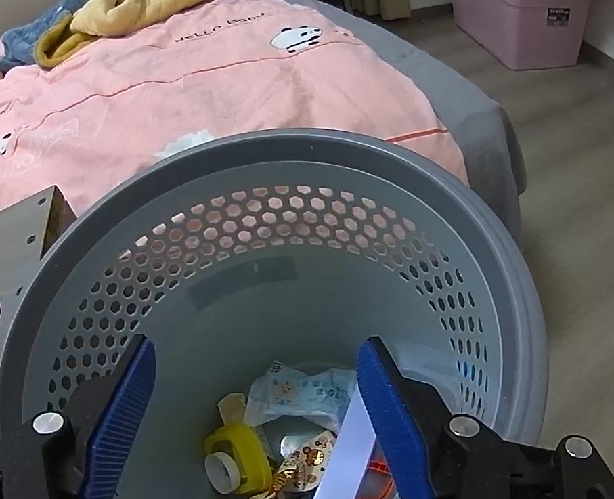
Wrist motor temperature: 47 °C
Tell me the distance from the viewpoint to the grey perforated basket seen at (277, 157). 25 centimetres.
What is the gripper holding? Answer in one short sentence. The gripper isn't holding anything.
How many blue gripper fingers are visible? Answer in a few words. Two blue fingers.
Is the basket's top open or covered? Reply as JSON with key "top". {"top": "open"}
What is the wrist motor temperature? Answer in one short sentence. The wrist motor temperature is 47 °C.
